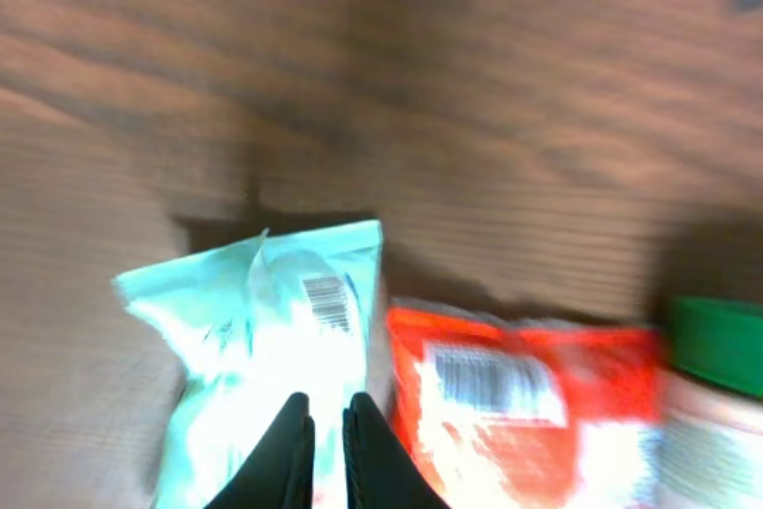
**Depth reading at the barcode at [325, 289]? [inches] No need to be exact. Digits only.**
5

